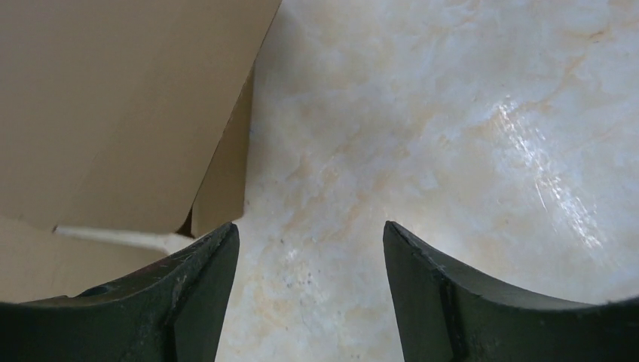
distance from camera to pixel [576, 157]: 20.5 cm
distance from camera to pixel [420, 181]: 24.1 cm
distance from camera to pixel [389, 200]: 25.1 cm
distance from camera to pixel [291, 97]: 26.6 cm
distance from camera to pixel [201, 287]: 9.9 cm
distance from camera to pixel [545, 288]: 22.2 cm
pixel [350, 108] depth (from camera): 25.1 cm
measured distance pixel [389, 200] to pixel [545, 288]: 12.1 cm
